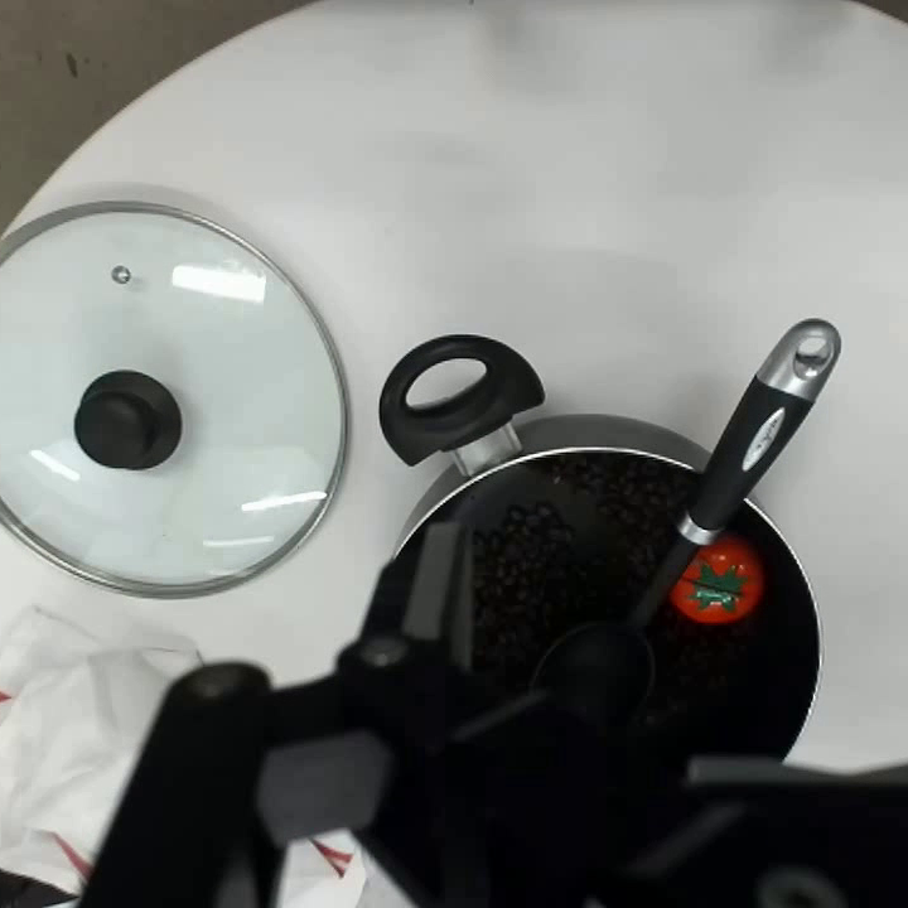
Query: is the handle seen at column 436, row 426 thinner than 0.9 inches across
Yes or no?
Result: no
Query: What does the handle seen at column 436, row 426 measure lengthwise?
Result: Looks like 3.1 inches.
Query: How far away does the black spoon seen at column 593, row 670 sit from the point where this was shot?
Result: The depth is 21.1 inches.
Query: Work out how far the handle seen at column 436, row 426 is from the camera's viewpoint.
Result: Approximately 18.4 inches.
Query: Give the 3D distance separating the black spoon seen at column 593, row 670 and the handle seen at column 436, row 426.
Result: Close to 6.9 inches.
